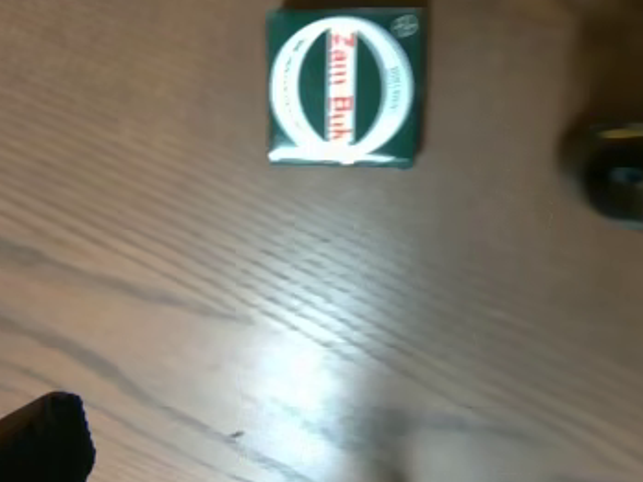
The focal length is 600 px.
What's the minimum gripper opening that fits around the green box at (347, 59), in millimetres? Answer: Roughly 62mm.
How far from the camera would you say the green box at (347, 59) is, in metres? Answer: Roughly 0.239m.
